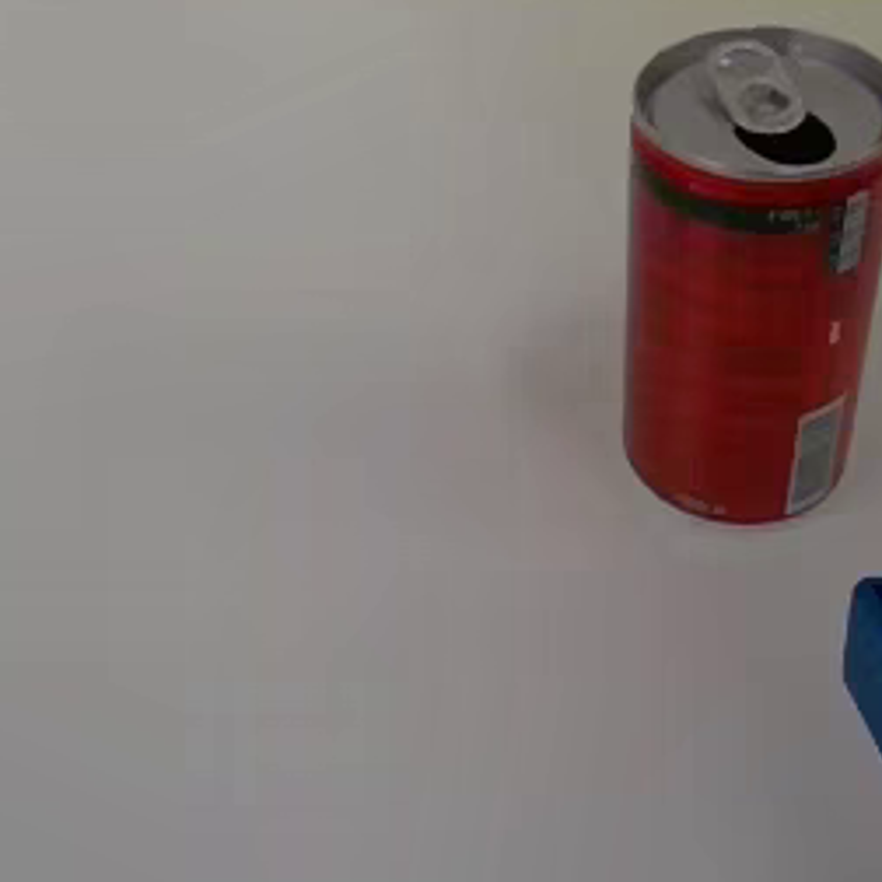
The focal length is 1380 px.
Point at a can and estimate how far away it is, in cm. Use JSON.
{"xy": [761, 278], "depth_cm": 26.6}
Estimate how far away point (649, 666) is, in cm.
28.1
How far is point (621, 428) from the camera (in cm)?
33.1
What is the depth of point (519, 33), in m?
0.496
